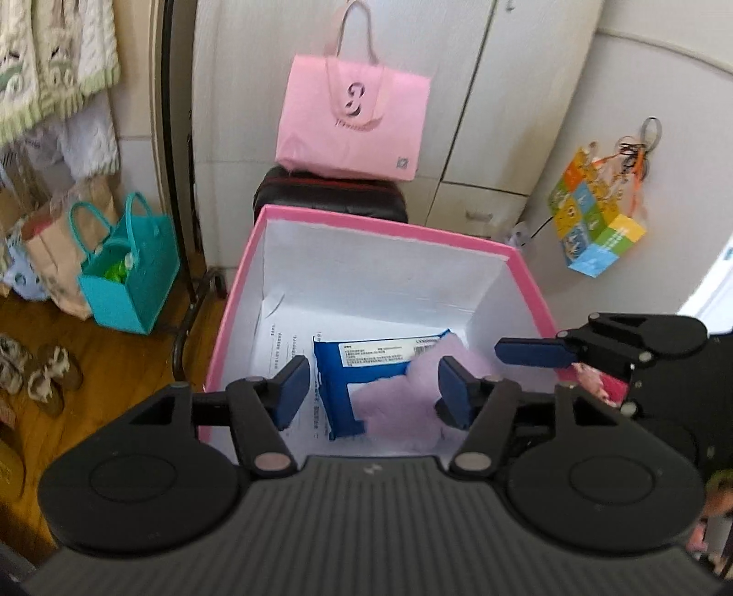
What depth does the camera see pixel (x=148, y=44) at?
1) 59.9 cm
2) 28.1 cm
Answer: 1
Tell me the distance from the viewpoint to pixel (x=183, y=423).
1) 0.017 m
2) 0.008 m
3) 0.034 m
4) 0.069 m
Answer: 4
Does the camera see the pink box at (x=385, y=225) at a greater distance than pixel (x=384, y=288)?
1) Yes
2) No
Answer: 2
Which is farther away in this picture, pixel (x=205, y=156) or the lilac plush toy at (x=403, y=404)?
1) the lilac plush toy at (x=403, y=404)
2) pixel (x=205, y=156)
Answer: 2
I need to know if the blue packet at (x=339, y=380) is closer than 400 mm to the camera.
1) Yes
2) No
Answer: 1
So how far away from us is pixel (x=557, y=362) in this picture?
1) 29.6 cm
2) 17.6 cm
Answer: 2
